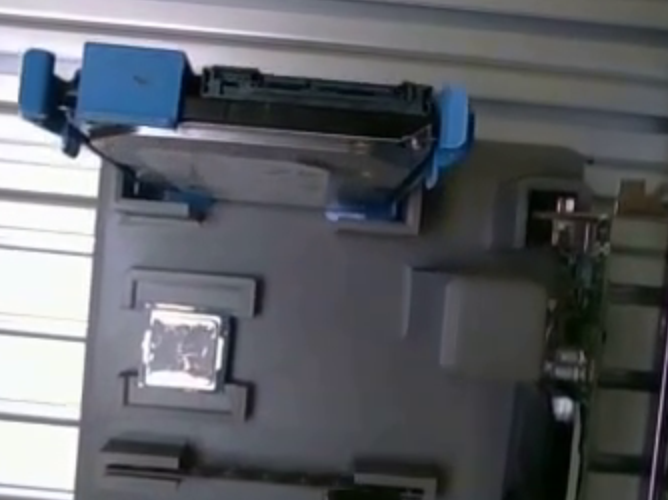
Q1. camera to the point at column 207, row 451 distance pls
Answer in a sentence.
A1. Measured from the camera, the point at column 207, row 451 is 349 mm away.

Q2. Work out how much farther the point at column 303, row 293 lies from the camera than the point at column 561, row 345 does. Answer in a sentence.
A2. Along the optical axis, the point at column 303, row 293 is offset behind the point at column 561, row 345 by 58 mm.

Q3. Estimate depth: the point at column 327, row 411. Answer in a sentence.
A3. The camera's distance to the point at column 327, row 411 comes out to 351 mm.

